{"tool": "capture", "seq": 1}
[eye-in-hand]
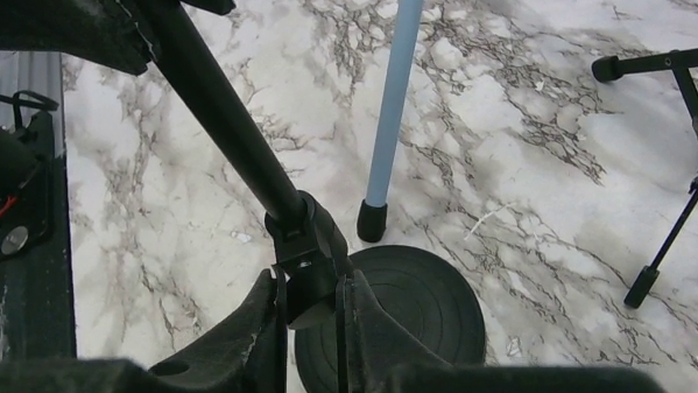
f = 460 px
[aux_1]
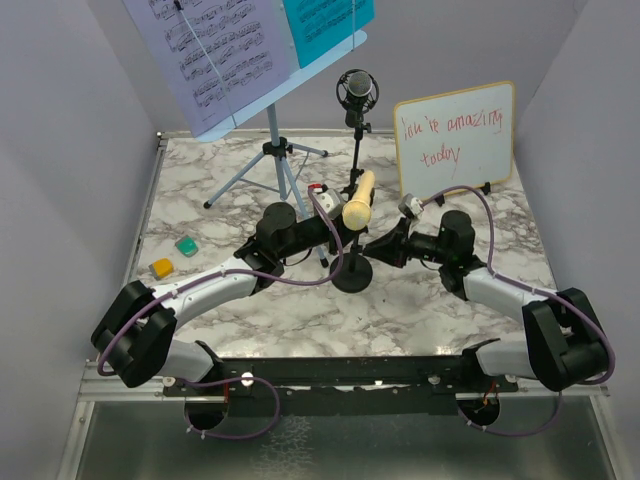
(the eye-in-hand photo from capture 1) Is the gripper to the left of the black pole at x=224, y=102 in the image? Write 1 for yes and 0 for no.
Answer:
0
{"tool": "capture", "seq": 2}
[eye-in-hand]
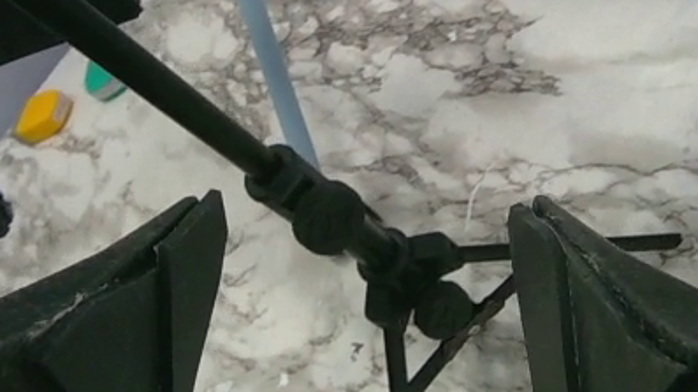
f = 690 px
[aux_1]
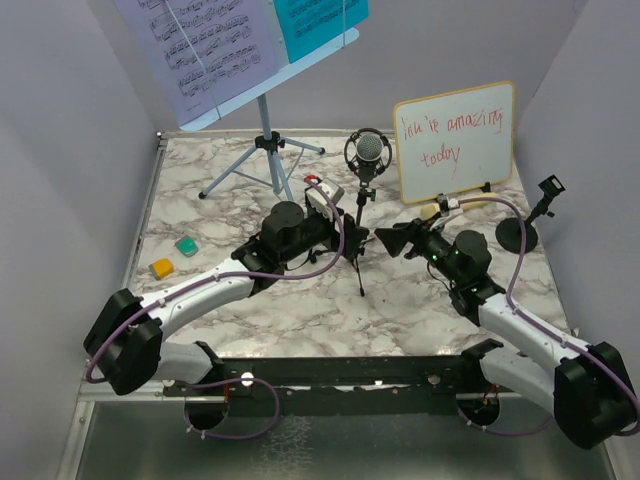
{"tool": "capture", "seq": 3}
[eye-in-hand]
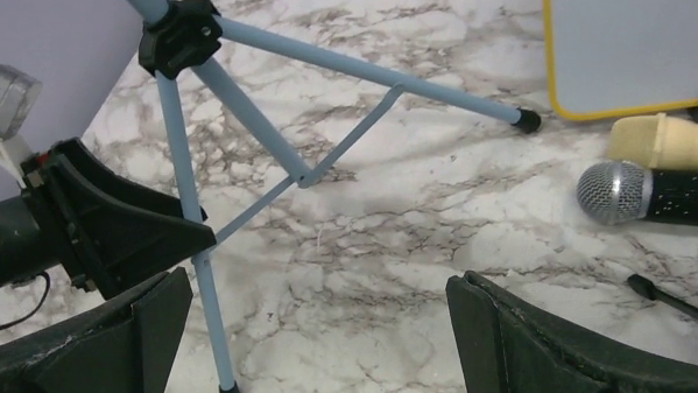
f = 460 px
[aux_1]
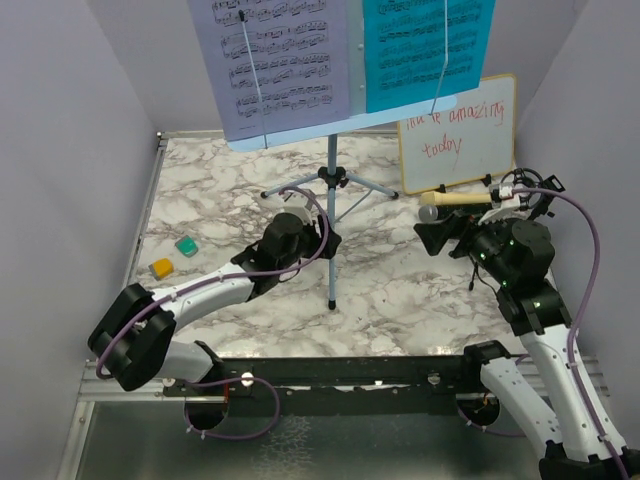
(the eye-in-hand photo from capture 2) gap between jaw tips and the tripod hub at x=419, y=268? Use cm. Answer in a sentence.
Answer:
The Euclidean distance from the gripper fingertips to the tripod hub at x=419, y=268 is 10.2 cm.
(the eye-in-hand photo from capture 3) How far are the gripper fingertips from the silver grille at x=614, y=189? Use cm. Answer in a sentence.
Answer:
From the fingertips, the distance to the silver grille at x=614, y=189 comes to 28.4 cm.
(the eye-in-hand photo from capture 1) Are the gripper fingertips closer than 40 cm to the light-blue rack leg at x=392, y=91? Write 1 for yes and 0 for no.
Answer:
1
